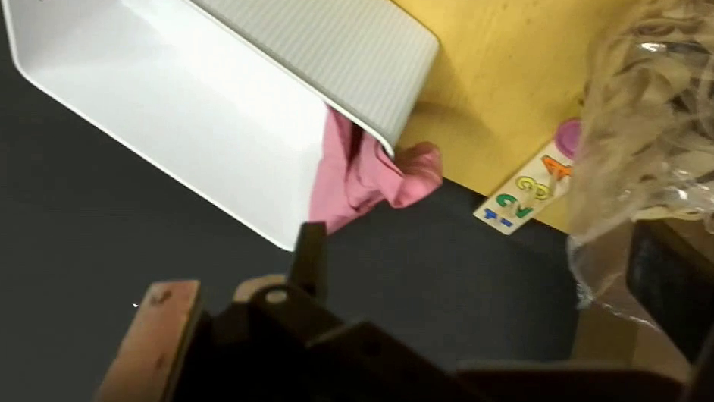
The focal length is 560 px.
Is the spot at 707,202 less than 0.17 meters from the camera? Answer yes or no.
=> no
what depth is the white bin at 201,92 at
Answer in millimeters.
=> about 721 millimeters
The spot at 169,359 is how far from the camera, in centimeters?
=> about 9.5 centimeters
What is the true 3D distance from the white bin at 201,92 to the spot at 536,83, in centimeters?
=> about 42.0 centimeters
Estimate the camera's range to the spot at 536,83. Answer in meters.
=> about 0.532 meters
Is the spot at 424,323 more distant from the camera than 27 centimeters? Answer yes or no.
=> yes
